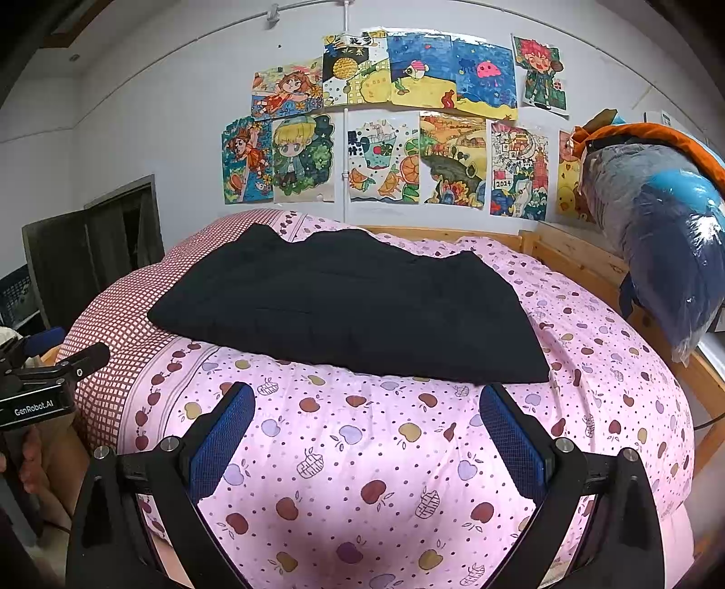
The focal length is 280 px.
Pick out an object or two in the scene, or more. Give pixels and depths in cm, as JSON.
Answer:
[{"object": "black garment", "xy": [354, 304], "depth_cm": 31.2}, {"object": "pink bedding", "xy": [363, 453], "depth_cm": 20.8}]

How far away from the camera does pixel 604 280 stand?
0.515 metres

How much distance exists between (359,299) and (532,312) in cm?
29.5

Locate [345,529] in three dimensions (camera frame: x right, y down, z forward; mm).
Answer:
(-14, 165, 161)

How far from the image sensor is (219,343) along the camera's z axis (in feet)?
1.069

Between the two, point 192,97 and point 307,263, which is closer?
point 307,263

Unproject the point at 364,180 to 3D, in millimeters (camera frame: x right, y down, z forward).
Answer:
(-1, -465, 969)

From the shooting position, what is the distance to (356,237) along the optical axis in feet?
1.541

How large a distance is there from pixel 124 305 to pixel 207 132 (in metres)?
1.014

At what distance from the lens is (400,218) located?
1.013 metres

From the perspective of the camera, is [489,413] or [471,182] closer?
[489,413]

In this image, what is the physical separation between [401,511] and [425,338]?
178 millimetres

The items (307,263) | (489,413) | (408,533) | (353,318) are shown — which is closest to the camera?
(489,413)

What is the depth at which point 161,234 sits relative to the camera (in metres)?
1.174

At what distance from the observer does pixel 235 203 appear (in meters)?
1.063

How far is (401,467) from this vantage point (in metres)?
0.199

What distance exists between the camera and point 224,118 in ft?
2.944

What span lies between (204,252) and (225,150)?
2.443 ft
